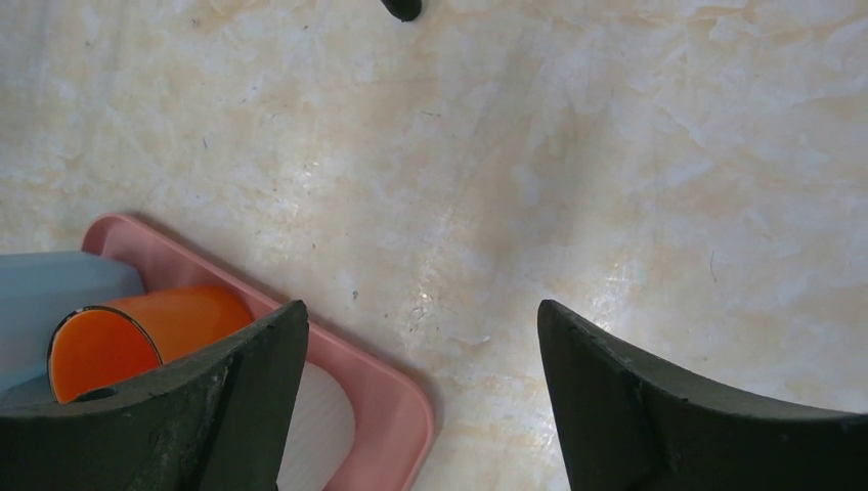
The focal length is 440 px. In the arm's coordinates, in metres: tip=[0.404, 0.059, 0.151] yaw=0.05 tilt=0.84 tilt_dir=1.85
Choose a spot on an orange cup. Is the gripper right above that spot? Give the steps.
Orange cup: at (122, 337)
Spot straight below the gripper: (478, 269)
Error right in the image ≈ -0.217 m
Error up in the image ≈ -0.043 m
Image right, in the arm's axes = (cos(yaw), sin(yaw)) = (cos(0.05), sin(0.05)) = (0.999, 0.050)
Image up, in the arm's axes = (-sin(yaw), cos(yaw)) = (-0.050, 0.999)
Move = error right × image right + error up × image up = -0.217 × (0.999, 0.050) + (-0.043) × (-0.050, 0.999) = (-0.215, -0.054) m
Goal = tip + move = (0.404, 0.059) + (-0.215, -0.054) = (0.189, 0.005) m
Distance to move = √((-0.215)² + (-0.054)²) = 0.222 m
Lined up (within 0.02 m)? 0.222 ≥ 0.02, so no
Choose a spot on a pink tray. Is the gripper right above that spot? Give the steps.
Pink tray: at (390, 401)
Spot straight below the gripper: (478, 269)
Error right in the image ≈ -0.059 m
Error up in the image ≈ -0.091 m
Image right, in the arm's axes = (cos(yaw), sin(yaw)) = (cos(0.05), sin(0.05)) = (0.999, 0.050)
Image up, in the arm's axes = (-sin(yaw), cos(yaw)) = (-0.050, 0.999)
Move = error right × image right + error up × image up = -0.059 × (0.999, 0.050) + (-0.091) × (-0.050, 0.999) = (-0.054, -0.094) m
Goal = tip + move = (0.404, 0.059) + (-0.054, -0.094) = (0.350, -0.035) m
Distance to move = √((-0.054)² + (-0.094)²) = 0.108 m
Lined up (within 0.02 m)? 0.108 ≥ 0.02, so no
